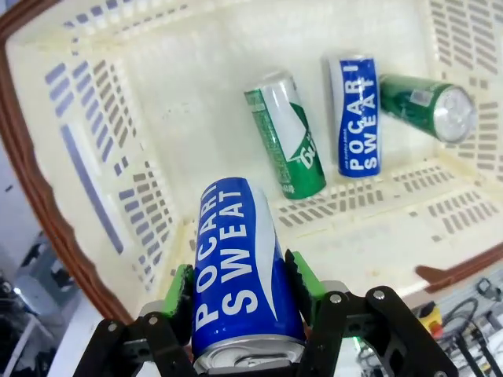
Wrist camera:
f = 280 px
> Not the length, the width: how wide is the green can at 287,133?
0.050 m.
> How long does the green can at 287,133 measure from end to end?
0.130 m.
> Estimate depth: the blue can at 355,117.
0.271 m.
